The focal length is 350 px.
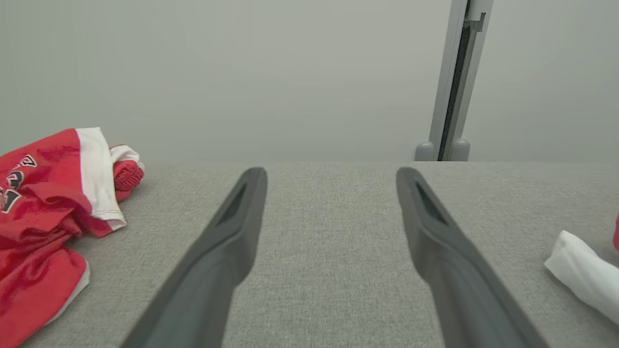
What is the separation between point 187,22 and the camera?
59.6cm

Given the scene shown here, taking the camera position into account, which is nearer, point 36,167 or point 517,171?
point 36,167

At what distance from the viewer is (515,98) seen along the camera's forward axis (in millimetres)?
667

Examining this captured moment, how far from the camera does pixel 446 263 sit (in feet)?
0.239

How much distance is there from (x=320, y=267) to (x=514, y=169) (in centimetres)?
28.2

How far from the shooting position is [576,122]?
2.254 feet

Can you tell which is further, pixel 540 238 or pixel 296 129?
pixel 296 129

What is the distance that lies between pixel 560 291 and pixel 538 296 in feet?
0.059

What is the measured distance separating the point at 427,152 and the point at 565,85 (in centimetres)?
31.6

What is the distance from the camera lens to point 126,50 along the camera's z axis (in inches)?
24.45

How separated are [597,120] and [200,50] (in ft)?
2.761

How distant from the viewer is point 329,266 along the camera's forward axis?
0.254 metres

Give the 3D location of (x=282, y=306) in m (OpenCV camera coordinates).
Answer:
(-0.017, 0.085, 0.227)

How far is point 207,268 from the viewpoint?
0.247 feet

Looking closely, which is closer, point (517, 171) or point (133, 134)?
point (517, 171)

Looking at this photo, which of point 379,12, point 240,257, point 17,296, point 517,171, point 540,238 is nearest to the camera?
point 240,257

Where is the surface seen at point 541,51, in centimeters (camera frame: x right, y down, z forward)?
(45.7, -24.1, 61.5)

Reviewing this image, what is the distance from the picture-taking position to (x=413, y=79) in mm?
643

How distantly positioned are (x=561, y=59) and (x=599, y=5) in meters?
0.113

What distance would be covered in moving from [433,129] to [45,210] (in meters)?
0.644

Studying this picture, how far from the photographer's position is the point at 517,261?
24.6cm

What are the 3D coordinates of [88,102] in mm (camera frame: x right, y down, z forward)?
(-417, -136, 670)

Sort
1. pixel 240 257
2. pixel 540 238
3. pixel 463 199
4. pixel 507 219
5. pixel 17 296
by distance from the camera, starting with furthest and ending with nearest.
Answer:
pixel 463 199, pixel 507 219, pixel 540 238, pixel 17 296, pixel 240 257
